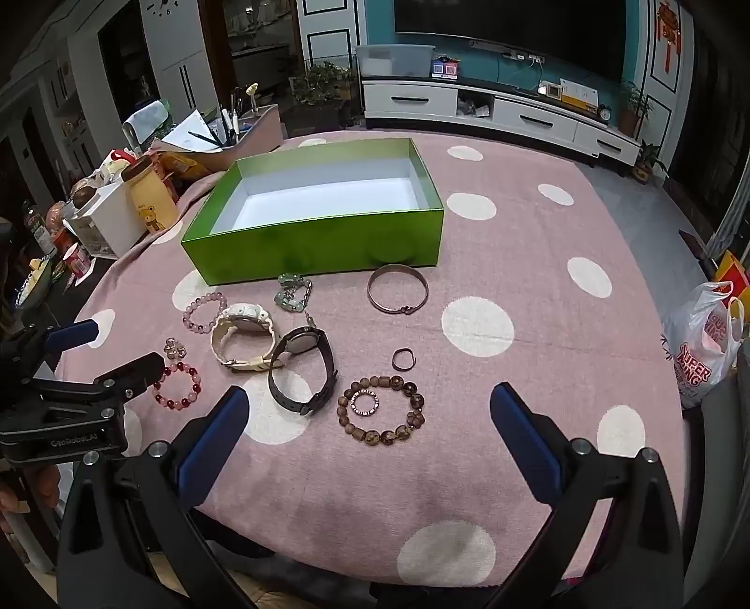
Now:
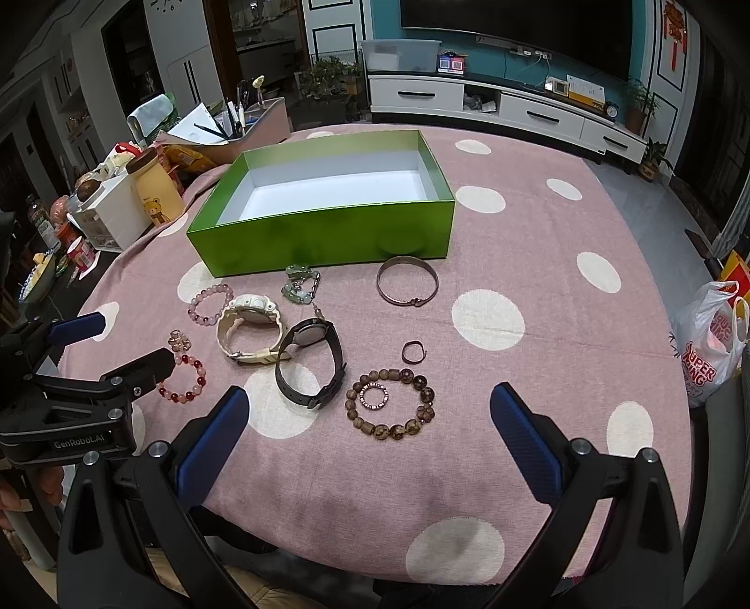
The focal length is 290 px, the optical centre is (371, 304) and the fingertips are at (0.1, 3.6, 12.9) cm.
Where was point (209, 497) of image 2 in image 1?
[207, 500]
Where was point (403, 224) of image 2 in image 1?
[393, 232]
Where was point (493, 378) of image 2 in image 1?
[482, 384]
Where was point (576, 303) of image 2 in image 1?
[566, 307]
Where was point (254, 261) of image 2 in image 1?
[247, 270]
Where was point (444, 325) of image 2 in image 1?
[433, 333]
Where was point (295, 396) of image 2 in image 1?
[287, 403]
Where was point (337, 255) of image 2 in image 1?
[328, 264]
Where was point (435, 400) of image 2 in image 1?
[425, 406]
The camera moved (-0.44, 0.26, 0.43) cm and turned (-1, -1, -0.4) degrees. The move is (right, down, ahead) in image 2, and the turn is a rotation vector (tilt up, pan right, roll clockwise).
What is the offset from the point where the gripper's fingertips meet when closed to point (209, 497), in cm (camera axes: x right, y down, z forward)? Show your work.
Match in image 1: (207, 500)
Lens distortion: too large to triangulate
Depth by eye ≈ 16.8 cm
Right of the camera ≈ -13.2 cm
Down from the camera ≈ 15.8 cm
Offset = (right, down, depth) - fingertips = (-13.2, 15.8, 16.8) - (0.1, 3.6, 12.9) = (-13.3, 12.2, 3.9) cm
Between the fingers? no
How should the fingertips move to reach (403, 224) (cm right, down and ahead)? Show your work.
Match in image 1: (393, 232)
Lens distortion: small
With the camera's turn undone = (393, 232) rotated by (1, 1, 0.4) degrees = (399, 227)
Disparity in x = 399 - 403 = -4 px, too small to triangulate
Depth by eye ≈ 26.2 cm
Right of the camera ≈ 3.1 cm
Down from the camera ≈ -7.5 cm
Offset = (right, down, depth) - fingertips = (3.1, -7.5, 26.2) - (0.1, 3.6, 12.9) = (3.0, -11.1, 13.3) cm
Between the fingers? no
